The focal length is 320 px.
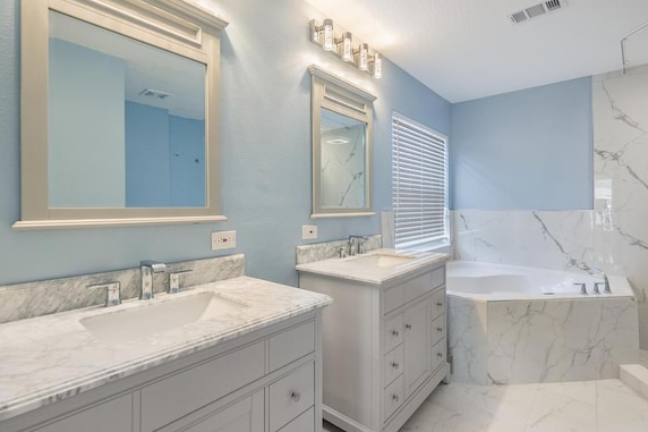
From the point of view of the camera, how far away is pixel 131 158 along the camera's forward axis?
3.97 feet

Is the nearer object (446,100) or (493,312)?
(493,312)

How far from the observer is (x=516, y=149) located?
3.35 meters

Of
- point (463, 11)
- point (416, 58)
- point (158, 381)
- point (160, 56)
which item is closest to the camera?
point (158, 381)

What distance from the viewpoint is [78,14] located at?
1.07m

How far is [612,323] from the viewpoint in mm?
2232

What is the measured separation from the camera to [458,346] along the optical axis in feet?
7.71

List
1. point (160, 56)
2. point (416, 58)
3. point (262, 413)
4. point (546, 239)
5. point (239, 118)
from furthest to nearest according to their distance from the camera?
point (546, 239) > point (416, 58) > point (239, 118) > point (160, 56) > point (262, 413)

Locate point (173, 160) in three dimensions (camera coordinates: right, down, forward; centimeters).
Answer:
(-62, -23, 133)

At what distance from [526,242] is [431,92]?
72.9 inches

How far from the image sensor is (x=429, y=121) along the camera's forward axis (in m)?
3.31

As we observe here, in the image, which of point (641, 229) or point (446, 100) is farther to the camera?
point (446, 100)

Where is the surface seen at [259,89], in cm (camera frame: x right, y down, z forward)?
(-33, -66, 164)

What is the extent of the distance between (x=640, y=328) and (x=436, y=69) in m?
2.88

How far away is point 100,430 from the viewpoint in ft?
2.26

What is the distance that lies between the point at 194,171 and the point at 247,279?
0.54 meters

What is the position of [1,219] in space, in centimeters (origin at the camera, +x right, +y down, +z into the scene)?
(-94, 1, 95)

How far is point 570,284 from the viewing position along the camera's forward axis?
289cm

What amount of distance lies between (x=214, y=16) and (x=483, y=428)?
2504 mm

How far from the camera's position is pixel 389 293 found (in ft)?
5.14

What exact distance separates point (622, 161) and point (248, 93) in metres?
3.29

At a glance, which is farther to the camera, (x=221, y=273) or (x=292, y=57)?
(x=292, y=57)

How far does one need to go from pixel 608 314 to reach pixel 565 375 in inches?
21.1
